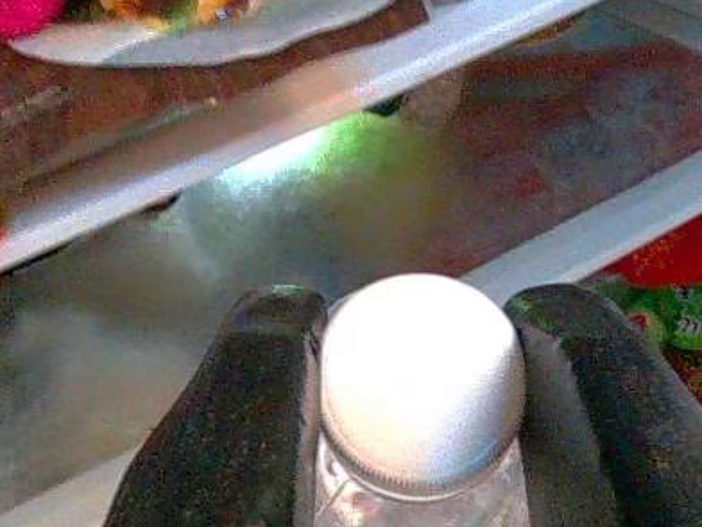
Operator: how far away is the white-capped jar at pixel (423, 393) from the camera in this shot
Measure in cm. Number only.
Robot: 8.9
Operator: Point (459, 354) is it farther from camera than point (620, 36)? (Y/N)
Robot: N
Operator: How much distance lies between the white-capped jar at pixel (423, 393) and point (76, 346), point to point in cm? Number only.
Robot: 40.4
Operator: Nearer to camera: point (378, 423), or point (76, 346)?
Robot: point (378, 423)
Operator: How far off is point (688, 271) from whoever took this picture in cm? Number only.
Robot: 44.4
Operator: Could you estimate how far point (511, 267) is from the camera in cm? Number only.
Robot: 39.7
